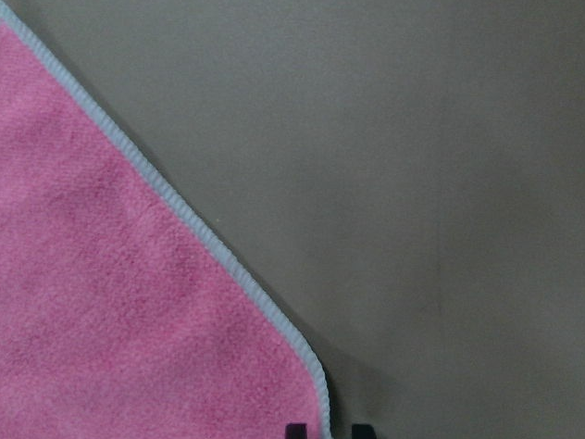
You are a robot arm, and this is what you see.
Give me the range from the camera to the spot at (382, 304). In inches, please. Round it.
Approx. 6 inches
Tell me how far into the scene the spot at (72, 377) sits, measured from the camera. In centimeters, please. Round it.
Approx. 18 centimeters
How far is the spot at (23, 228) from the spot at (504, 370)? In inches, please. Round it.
Approx. 8 inches
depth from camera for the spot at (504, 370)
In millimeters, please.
Approx. 153 millimeters
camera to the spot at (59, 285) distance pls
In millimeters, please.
Approx. 181 millimeters
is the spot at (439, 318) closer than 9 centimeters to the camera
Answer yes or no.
No
